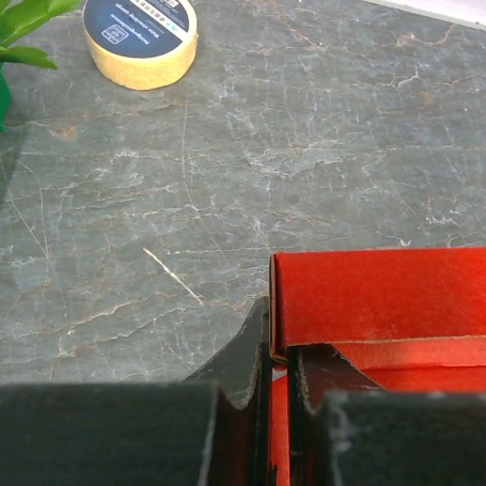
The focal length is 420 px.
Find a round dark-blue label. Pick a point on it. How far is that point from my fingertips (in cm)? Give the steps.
Where the fingertips would meet: pixel (280, 312), depth ≈ 14.9 cm
Round dark-blue label: pixel (135, 29), depth ≈ 38.6 cm
Forward = object depth − fingertip depth = 38.6 − 14.9 = 23.7 cm
Right of the fingertips ≈ -13.9 cm
Down from the fingertips ≈ -23.1 cm
Total distance = √(forward² + right² + down²) = √(23.7² + (-13.9)² + (-23.1)²) = 35.9 cm
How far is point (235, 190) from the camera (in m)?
0.392
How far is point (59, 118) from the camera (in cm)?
38.0
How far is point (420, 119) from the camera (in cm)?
47.4
